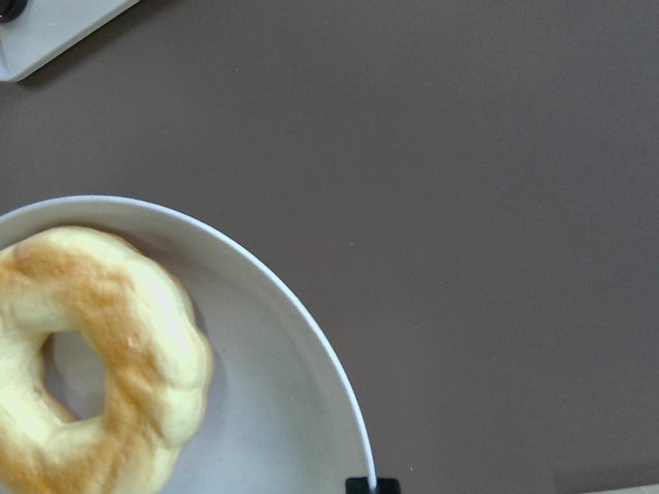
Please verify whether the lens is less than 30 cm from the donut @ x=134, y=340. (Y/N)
Y
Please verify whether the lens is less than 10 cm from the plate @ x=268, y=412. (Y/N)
N
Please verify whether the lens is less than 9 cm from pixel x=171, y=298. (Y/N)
N
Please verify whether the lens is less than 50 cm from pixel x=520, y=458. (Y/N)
Y
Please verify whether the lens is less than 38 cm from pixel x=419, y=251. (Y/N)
Y
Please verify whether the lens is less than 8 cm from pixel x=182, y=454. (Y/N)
N
